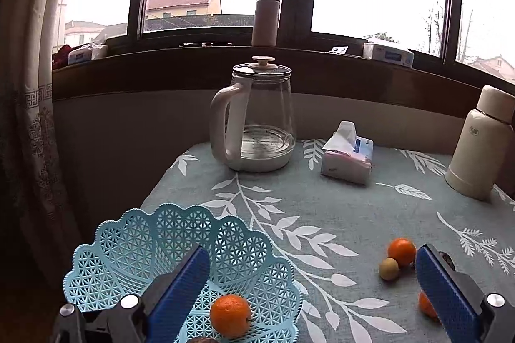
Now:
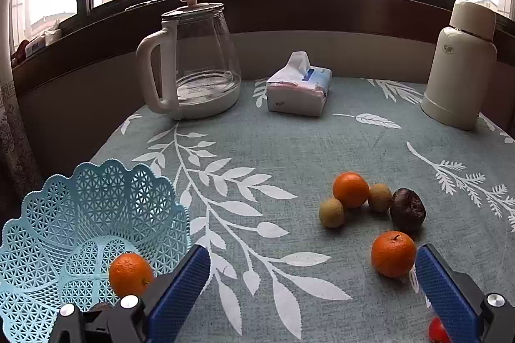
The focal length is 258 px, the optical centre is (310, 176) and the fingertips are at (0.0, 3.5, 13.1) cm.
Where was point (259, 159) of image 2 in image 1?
[323, 220]
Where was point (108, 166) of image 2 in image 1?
[195, 211]
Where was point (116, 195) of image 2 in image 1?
[200, 239]
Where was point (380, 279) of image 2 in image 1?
[425, 318]
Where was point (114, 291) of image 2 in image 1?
[213, 326]
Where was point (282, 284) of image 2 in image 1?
[357, 321]
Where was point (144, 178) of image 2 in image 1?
[235, 228]
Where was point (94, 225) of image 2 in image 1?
[173, 262]
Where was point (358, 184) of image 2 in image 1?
[408, 247]
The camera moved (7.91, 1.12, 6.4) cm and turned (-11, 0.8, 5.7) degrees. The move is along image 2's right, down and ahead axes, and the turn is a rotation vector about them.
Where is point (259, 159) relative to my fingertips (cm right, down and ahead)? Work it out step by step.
Match in image 1: (323, 220)
Lens distortion: small
With the camera's turn undone = (323, 220) rotated by (11, -0.8, -5.7) degrees = (321, 169)
Disparity in x = 321 - 259 = 62 px
Pixels from centre = 321 - 310 = 11 px
Depth = (focal length · move right - pixels from centre · move ahead) / disparity = (258 · 7.91 - 11 · 6.4) / 62 = (2040.78 - 70.4) / 62 = 1970.38 / 62 = 31.8 cm
Right of the camera ≈ -6.5 cm
Down from the camera ≈ -2.0 cm
From the fingertips = (right, down, depth) - fingertips = (-6.5, -2.0, 31.8) - (0.0, 3.5, 13.1) = (-6.5, -5.5, 18.7) cm
Is that point where the fingertips would close? no
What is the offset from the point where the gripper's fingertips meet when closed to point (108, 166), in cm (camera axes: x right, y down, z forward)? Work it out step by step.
Match in image 1: (195, 211)
Lens distortion: too large to triangulate
Depth ≈ 20.9 cm
Right of the camera ≈ -21.2 cm
Down from the camera ≈ -1.0 cm
From the fingertips = (right, down, depth) - fingertips = (-21.2, -1.0, 20.9) - (0.0, 3.5, 13.1) = (-21.2, -4.5, 7.8) cm
Is that point where the fingertips would close? no
